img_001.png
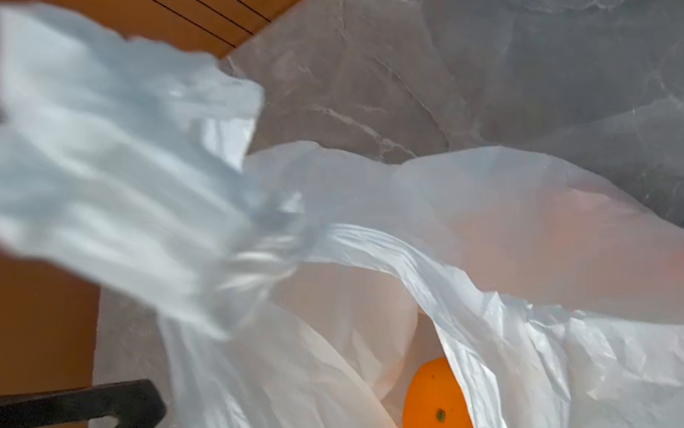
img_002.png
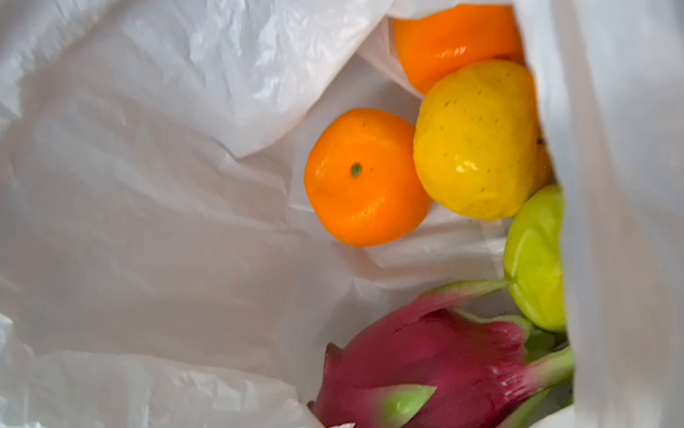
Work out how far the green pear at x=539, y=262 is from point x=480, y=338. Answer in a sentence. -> The distance from the green pear at x=539, y=262 to point x=480, y=338 is 4.4 centimeters.
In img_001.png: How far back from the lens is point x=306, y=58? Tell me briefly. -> By my estimate, point x=306, y=58 is 56.9 centimeters from the camera.
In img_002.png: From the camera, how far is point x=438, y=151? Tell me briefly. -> The camera is separated from point x=438, y=151 by 23.7 centimeters.
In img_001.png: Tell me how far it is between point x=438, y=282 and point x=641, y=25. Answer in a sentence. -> Measured point to point, point x=438, y=282 and point x=641, y=25 are 25.4 centimeters apart.
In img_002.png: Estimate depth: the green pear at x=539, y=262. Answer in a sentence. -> Looking through the camera, the green pear at x=539, y=262 is about 21.3 centimeters away.
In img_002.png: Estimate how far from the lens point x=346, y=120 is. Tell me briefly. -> The distance from the camera to point x=346, y=120 is 28.4 centimeters.
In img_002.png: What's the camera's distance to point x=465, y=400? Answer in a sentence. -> The distance between the camera and point x=465, y=400 comes out to 20.9 centimeters.
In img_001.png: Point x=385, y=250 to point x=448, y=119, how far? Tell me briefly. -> The Euclidean distance from point x=385, y=250 to point x=448, y=119 measures 25.1 centimeters.
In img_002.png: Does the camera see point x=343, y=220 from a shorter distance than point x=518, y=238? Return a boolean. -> false
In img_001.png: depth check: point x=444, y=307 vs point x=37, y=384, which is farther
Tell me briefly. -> For point x=444, y=307 versus point x=37, y=384, the deeper object is point x=37, y=384.
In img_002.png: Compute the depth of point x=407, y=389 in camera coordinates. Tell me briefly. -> Point x=407, y=389 is at a depth of 20.3 centimeters.
